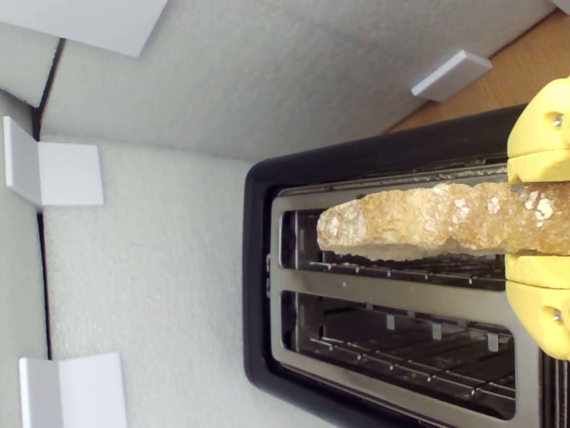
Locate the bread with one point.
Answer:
(436, 220)

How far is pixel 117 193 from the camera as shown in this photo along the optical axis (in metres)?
0.53

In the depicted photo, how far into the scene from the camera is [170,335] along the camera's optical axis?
500 mm

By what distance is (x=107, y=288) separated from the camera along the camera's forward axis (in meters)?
0.48

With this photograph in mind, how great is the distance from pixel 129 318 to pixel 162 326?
40mm

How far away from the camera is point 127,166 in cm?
55.3

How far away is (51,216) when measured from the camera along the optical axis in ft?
1.54

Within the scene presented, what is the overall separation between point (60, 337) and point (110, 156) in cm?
22.5

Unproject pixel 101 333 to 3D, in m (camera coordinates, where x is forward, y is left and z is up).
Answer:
(0.454, 0.192, -0.125)

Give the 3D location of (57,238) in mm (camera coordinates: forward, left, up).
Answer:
(464, 243, -26)

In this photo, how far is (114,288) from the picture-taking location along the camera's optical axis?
1.579 feet

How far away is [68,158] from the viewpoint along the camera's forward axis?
50.5 cm

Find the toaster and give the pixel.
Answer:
(259, 273)

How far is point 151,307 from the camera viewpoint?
0.50 metres
